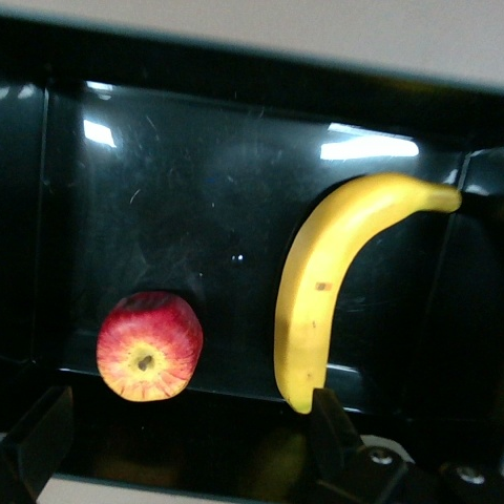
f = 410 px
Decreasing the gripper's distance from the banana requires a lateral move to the right.
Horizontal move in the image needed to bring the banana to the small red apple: left.
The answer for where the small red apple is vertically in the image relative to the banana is down.
